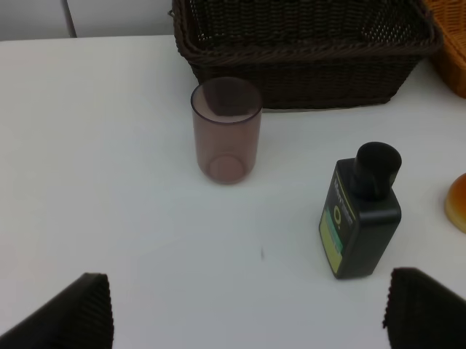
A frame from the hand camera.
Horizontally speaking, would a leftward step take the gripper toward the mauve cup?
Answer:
Yes.
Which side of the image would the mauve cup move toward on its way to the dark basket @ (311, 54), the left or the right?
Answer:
right
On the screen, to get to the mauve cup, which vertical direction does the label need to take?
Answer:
up
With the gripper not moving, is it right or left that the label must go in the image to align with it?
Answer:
left
